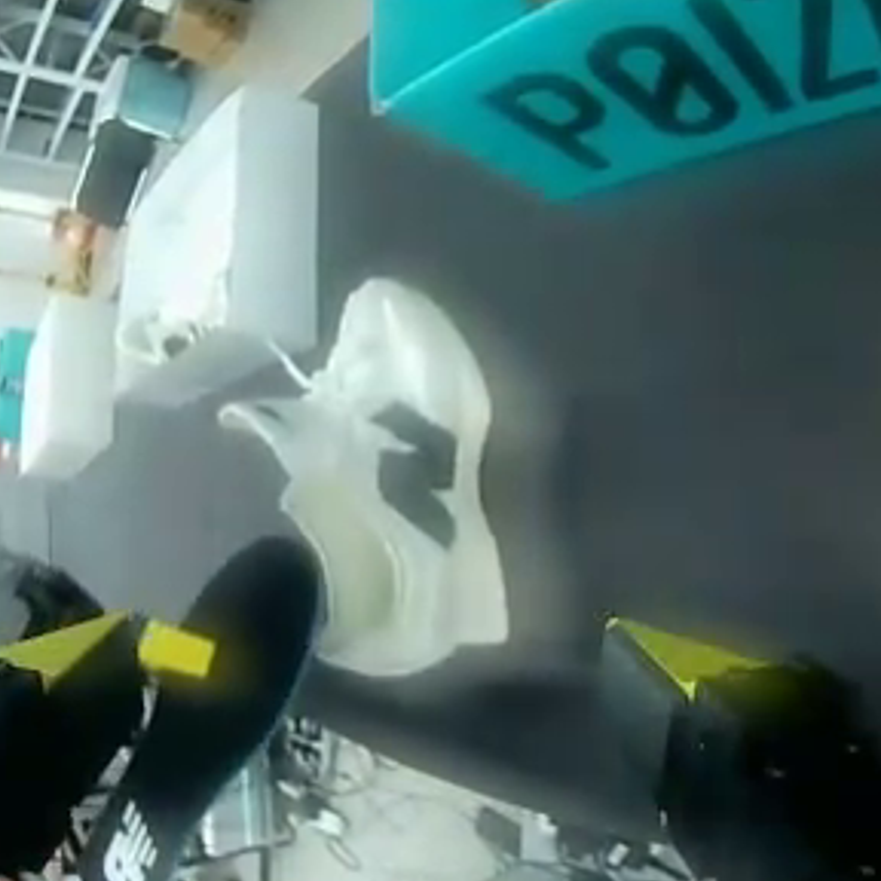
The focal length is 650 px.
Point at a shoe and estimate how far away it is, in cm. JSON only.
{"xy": [380, 448], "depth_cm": 40.8}
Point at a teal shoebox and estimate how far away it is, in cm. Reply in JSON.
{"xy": [619, 35], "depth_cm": 23.4}
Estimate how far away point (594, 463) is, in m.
0.372
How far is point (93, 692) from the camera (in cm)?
9.0
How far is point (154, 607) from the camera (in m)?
0.938
